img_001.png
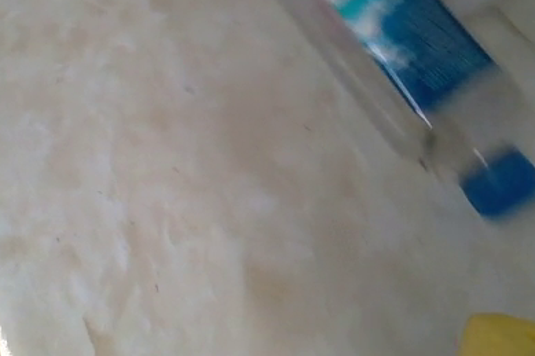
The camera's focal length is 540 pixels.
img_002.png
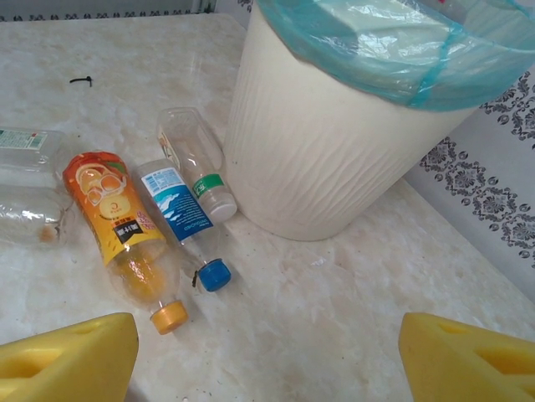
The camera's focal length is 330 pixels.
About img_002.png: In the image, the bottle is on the left.
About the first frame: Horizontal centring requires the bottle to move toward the left.
